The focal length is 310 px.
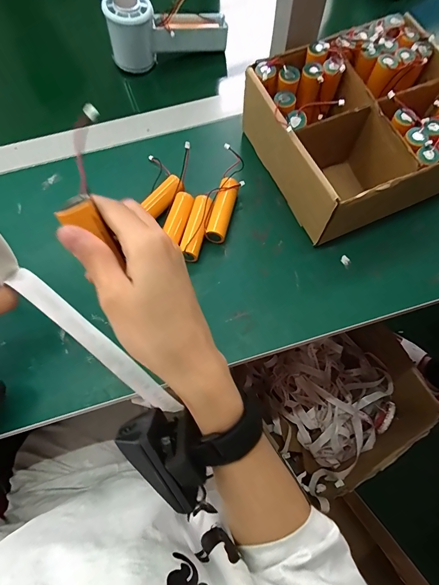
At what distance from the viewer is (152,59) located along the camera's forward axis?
469 millimetres

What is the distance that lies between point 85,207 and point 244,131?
0.977 ft

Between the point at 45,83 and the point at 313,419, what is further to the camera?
the point at 45,83

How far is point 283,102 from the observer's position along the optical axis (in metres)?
0.341

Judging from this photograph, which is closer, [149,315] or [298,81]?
[149,315]

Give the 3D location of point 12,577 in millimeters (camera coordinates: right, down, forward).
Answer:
(-130, 180, 173)

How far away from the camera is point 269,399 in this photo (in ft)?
2.564

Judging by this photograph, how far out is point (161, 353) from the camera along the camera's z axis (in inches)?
6.63

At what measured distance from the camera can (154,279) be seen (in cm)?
16.9

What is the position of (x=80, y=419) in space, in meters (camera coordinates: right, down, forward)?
(-0.202, 0.188, 0.432)

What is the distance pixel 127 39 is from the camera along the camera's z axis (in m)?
0.441

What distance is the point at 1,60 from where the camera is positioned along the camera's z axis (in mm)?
816

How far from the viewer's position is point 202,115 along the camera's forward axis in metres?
0.446

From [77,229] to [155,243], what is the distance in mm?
47

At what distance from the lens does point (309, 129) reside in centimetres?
33.4

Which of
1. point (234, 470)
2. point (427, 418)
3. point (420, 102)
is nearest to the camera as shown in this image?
point (234, 470)

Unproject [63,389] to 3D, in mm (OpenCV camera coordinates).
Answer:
(-157, 101, 305)

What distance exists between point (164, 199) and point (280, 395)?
1.801ft

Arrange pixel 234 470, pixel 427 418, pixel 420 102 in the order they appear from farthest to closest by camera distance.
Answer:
pixel 427 418 > pixel 420 102 > pixel 234 470

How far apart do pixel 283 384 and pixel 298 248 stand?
477 mm

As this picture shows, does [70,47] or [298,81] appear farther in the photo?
[70,47]

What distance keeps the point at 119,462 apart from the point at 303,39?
547 mm

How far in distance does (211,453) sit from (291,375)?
0.590 m
